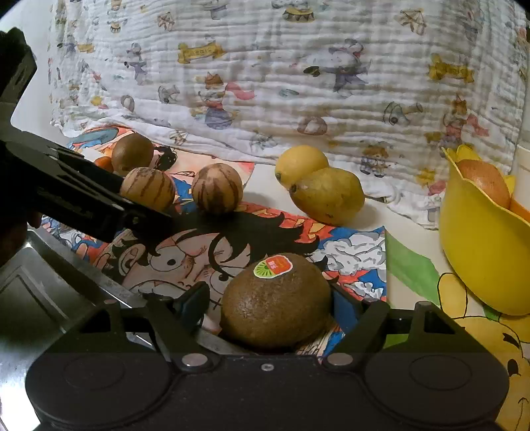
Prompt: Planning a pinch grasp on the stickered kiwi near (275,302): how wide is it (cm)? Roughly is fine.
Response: 6cm.

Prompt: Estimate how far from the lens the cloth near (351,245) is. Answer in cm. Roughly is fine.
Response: 22cm.

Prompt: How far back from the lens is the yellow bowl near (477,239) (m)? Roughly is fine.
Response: 0.15m.

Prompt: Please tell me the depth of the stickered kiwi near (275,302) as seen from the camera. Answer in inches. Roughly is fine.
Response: 5in.

